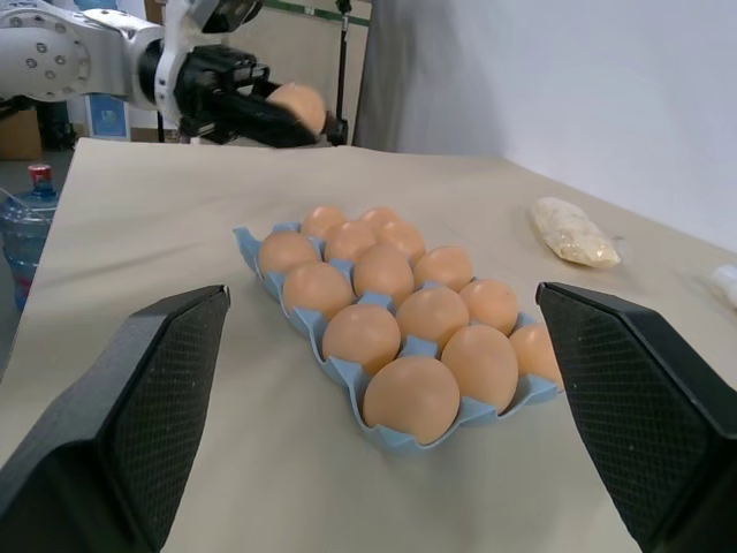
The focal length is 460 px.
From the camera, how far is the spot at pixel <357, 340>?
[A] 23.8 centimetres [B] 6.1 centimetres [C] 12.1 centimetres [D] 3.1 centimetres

A

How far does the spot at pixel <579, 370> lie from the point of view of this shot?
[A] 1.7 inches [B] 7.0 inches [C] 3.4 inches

C

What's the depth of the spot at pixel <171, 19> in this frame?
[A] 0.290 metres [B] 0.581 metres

A

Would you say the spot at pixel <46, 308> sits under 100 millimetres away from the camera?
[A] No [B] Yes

A

